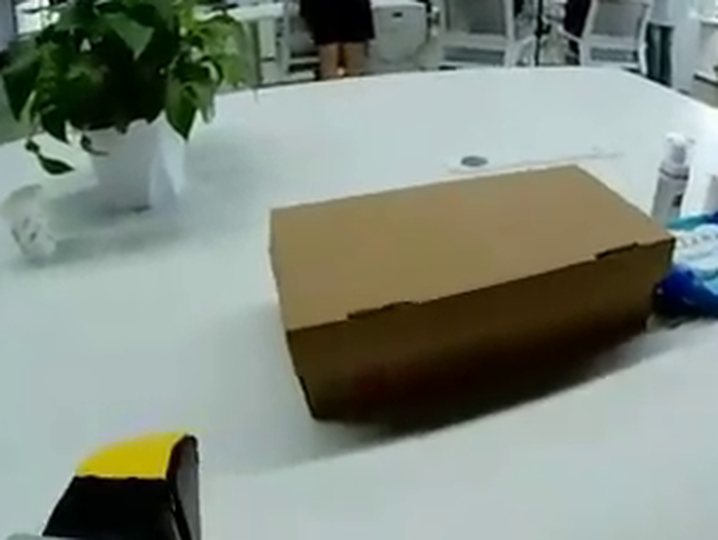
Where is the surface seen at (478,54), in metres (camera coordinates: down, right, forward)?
(-1.238, 0.652, 2.600)

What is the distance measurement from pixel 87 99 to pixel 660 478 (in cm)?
65.8

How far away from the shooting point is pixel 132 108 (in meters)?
0.537

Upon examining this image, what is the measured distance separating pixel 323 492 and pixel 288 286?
13.7 centimetres

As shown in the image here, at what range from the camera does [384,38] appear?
304.3 cm

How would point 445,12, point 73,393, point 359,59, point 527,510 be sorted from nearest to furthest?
point 527,510, point 73,393, point 445,12, point 359,59

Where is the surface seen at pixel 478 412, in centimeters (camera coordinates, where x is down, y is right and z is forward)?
(10.3, 8.1, 33.7)

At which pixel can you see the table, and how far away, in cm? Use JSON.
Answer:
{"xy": [410, 531], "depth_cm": 27.0}

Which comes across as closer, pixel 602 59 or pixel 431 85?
pixel 431 85

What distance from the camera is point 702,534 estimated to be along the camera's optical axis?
8.64 inches

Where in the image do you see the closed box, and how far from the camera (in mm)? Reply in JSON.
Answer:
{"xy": [461, 281], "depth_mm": 316}

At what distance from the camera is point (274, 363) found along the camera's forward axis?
0.400m

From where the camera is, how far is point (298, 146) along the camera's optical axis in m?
0.797

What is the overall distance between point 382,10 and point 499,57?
907 mm

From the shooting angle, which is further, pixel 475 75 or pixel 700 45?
pixel 700 45

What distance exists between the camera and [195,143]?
85.8 centimetres

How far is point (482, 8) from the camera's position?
7.982 feet

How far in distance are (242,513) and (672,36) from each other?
13.231ft

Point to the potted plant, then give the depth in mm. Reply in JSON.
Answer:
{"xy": [127, 73], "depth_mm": 505}

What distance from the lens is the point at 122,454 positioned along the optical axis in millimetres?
101
